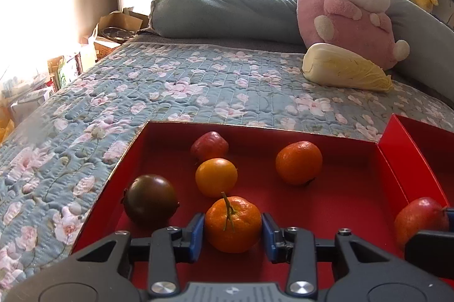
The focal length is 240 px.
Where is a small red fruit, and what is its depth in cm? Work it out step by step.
Position in the image: (210, 146)
Opposite edges: (198, 160), (222, 137)
Size in pixels = sqrt((222 - 198)**2 + (160 - 137)**2) = 33 px
Physical size ~ 3.0 cm
Distance = focal length * physical size / size in pixels = 240 * 3.0 / 33 = 21.8 cm
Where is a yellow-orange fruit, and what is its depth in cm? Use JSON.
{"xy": [216, 177], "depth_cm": 17.9}
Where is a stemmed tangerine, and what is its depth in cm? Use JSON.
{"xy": [233, 224], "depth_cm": 13.2}
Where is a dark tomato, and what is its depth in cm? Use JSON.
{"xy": [151, 200], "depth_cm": 15.2}
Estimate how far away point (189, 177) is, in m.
0.205
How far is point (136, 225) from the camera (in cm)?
16.5
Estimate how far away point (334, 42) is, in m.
0.470
